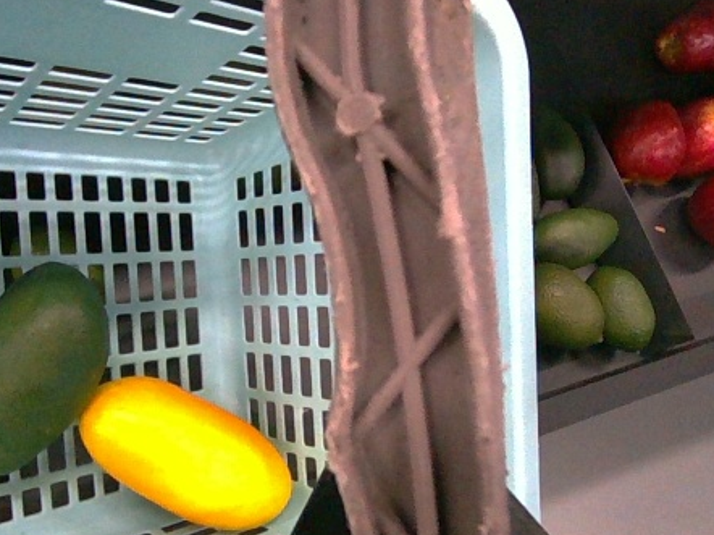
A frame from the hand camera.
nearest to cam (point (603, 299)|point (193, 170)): point (193, 170)
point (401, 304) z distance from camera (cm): 7
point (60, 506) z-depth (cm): 30
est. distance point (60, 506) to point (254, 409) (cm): 11
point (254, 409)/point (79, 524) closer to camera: point (79, 524)
